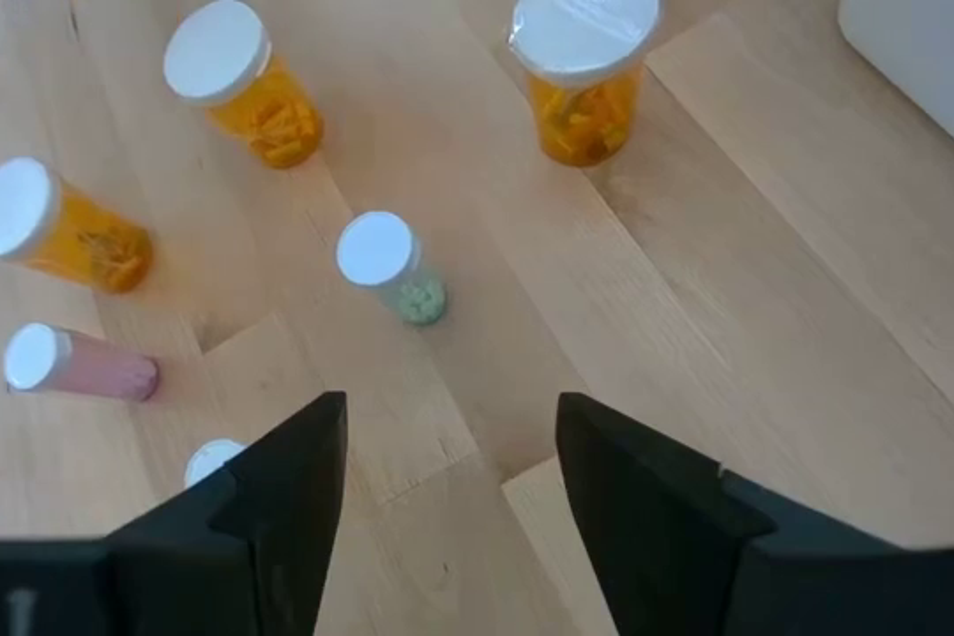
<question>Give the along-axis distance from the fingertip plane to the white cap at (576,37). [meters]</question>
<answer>0.103 m</answer>
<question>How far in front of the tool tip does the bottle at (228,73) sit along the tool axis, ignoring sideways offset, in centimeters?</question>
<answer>14.3 cm</answer>
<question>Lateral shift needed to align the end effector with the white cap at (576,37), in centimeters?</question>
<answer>right 4.5 cm</answer>
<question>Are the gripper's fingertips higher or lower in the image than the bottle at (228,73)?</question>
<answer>lower</answer>
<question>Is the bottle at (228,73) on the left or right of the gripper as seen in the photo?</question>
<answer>left</answer>
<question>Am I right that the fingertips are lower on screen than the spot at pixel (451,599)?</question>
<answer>no</answer>
